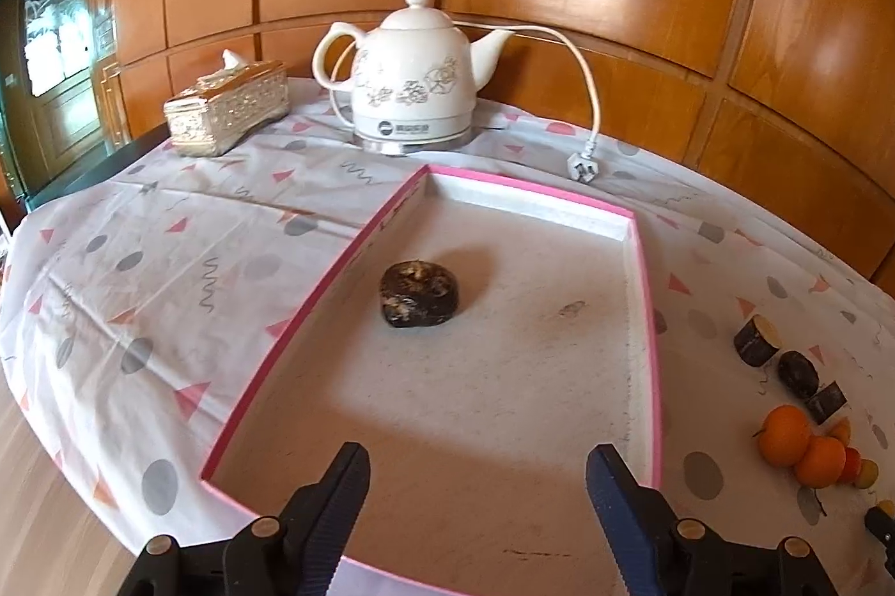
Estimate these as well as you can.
The side of the image the gold tissue box at (225, 108) must move toward to reach the pink-rimmed white tray at (641, 296) is the right.
Moving the dark lumpy fruit at (420, 294) over to the pink-rimmed white tray at (641, 296) requires a horizontal shift in the frame to the right.
With the gold tissue box at (225, 108) as reference, camera depth of the dark lumpy fruit at (420, 294): closer.
In the image, the gold tissue box at (225, 108) is, relative to the white electric kettle, on the left.
Against the dark lumpy fruit at (420, 294), in depth from the camera, the white electric kettle is farther.
toward the pink-rimmed white tray at (641, 296), the camera-relative depth direction for the gold tissue box at (225, 108): closer
